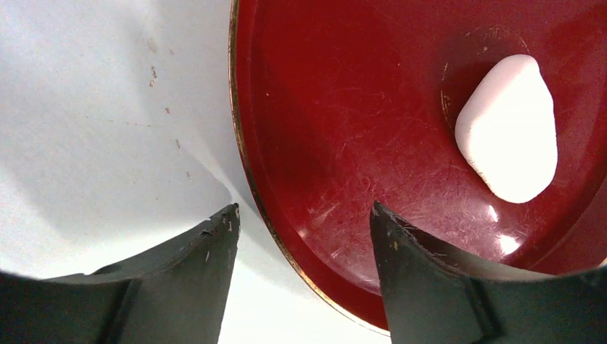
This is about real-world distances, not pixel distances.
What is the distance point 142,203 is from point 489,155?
0.183 m

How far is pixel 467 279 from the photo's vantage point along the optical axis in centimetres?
6.0

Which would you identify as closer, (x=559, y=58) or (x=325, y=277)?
(x=325, y=277)

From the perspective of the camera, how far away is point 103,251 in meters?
0.137

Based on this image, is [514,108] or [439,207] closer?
[514,108]

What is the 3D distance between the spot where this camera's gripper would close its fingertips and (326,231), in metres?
0.027

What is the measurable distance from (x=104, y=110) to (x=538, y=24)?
9.56 inches

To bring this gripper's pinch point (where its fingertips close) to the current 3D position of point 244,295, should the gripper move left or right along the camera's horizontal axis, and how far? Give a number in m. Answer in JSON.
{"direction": "left", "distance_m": 0.031}

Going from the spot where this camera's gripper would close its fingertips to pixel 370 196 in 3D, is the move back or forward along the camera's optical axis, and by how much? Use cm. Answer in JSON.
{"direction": "forward", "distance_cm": 2.5}

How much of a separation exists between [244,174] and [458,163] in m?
0.130

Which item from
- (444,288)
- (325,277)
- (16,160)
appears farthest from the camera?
(325,277)

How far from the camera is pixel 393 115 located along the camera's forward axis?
168 mm

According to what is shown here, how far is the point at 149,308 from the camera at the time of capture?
6.8 cm

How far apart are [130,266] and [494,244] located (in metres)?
0.225

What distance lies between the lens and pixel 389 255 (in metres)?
0.114

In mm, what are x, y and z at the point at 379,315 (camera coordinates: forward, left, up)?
(173, -42, -81)

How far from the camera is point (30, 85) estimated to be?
118mm

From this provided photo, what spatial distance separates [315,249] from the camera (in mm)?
169

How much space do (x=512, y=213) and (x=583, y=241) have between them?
0.221ft

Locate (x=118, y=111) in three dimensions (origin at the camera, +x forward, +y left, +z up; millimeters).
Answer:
(128, 79, 26)

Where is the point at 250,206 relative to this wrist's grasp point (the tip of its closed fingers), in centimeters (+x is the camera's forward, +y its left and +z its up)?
(0.6, 2.6, 0.2)

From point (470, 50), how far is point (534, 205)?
12.4 centimetres

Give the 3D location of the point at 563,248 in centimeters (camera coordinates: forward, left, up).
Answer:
(22.8, -19.3, -5.7)

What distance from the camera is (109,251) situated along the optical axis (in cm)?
13.8

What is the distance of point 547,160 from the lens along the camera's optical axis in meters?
0.195

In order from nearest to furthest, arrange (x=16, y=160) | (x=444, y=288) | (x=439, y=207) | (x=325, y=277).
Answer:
(x=444, y=288)
(x=16, y=160)
(x=325, y=277)
(x=439, y=207)

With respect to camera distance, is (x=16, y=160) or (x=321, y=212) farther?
(x=321, y=212)
